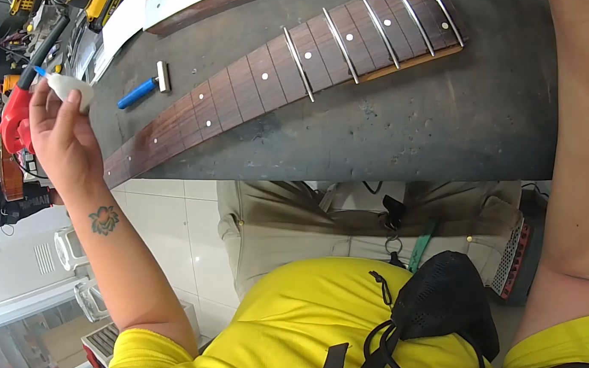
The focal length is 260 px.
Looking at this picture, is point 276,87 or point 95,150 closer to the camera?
point 276,87

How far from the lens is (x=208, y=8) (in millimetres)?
231

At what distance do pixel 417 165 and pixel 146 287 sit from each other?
35.1 cm

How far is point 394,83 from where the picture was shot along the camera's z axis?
191mm

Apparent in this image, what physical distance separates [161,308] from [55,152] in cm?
25.5

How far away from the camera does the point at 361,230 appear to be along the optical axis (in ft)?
1.527

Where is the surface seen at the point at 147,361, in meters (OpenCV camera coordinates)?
(-0.150, 0.195, 0.201)

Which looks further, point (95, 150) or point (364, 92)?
point (95, 150)

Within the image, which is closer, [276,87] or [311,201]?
[276,87]

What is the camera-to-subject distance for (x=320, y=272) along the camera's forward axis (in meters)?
0.353

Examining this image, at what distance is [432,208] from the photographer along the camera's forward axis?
0.382 m

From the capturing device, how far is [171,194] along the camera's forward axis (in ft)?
4.305

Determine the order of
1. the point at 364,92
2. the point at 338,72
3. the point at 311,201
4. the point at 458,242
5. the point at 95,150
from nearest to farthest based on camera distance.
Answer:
1. the point at 338,72
2. the point at 364,92
3. the point at 95,150
4. the point at 458,242
5. the point at 311,201

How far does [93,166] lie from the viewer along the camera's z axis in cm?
24.8

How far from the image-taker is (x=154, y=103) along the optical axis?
0.954 ft

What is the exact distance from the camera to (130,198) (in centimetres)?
142.3

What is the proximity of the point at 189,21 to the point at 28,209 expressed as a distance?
1933mm

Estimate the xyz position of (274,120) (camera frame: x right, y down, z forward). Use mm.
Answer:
(-18, -58, 235)

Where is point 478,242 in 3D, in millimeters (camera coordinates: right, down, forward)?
(299, 96, 341)

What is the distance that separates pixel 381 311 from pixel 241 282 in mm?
305

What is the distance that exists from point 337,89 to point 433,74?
84 millimetres

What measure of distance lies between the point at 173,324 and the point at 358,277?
27.2cm

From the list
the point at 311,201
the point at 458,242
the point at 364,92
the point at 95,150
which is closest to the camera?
the point at 364,92
